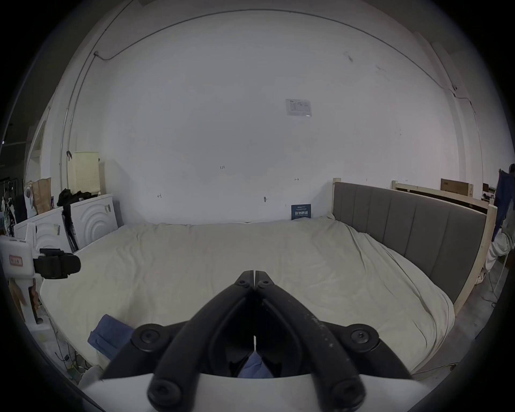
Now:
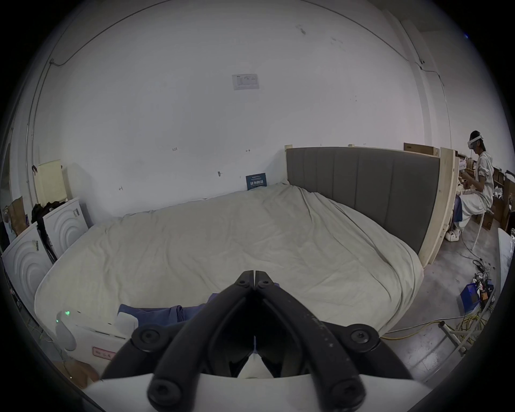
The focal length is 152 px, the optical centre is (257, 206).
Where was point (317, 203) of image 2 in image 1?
[368, 247]
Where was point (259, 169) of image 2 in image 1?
[305, 199]
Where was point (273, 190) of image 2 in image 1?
[320, 224]
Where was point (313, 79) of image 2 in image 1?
[362, 111]
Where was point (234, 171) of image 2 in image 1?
[280, 198]
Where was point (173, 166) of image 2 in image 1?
[218, 184]
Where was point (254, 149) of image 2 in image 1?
[303, 179]
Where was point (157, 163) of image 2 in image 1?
[201, 178]
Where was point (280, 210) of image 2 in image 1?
[330, 249]
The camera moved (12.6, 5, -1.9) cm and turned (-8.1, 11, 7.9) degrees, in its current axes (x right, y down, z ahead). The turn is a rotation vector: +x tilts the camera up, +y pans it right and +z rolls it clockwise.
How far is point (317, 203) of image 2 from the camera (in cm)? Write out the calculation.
Match in image 1: (368, 247)
Lens distortion: too large to triangulate
Depth by eye ≈ 71.6 cm
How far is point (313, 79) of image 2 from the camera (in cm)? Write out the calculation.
Match in image 1: (362, 111)
Lens distortion: too large to triangulate
Depth by eye ≈ 111.9 cm
